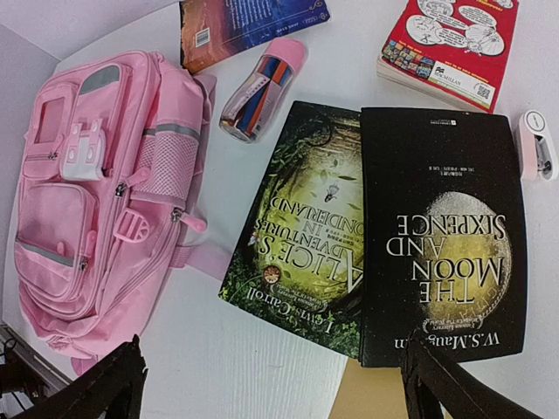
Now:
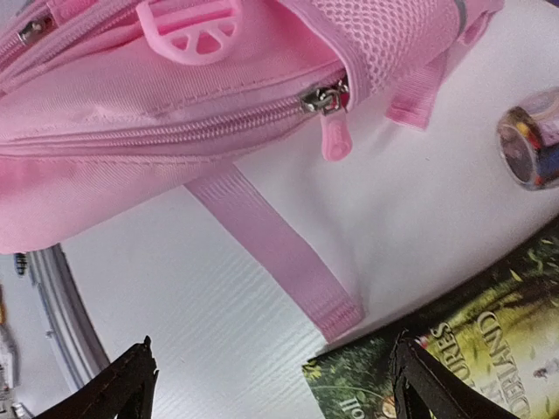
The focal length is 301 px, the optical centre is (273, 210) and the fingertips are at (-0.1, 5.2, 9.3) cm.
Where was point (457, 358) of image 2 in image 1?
[276, 227]
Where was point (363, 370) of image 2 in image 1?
[242, 270]
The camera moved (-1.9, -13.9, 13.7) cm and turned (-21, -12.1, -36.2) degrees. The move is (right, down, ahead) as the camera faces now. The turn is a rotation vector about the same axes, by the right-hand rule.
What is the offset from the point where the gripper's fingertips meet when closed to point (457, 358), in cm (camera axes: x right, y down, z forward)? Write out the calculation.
Same point in image 1: (276, 227)
Lens distortion: too large to triangulate
Estimated depth: about 12.5 cm
Right of the camera: about 9.7 cm
Down from the camera: about 7.8 cm
Offset = (right, down, depth) - fingertips = (9.7, 7.8, 12.5) - (-0.1, 5.2, 9.3) = (9.8, 2.6, 3.2) cm
Between the fingers? no
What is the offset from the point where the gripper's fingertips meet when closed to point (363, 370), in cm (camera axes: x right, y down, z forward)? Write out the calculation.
Same point in image 1: (242, 270)
Lens distortion: too large to triangulate
Estimated depth: about 14.4 cm
Right of the camera: about 5.0 cm
Down from the camera: about 8.8 cm
Offset = (right, down, depth) - fingertips = (5.0, 8.8, 14.4) - (-0.1, 5.2, 9.3) = (5.1, 3.6, 5.1) cm
Between the fingers? no
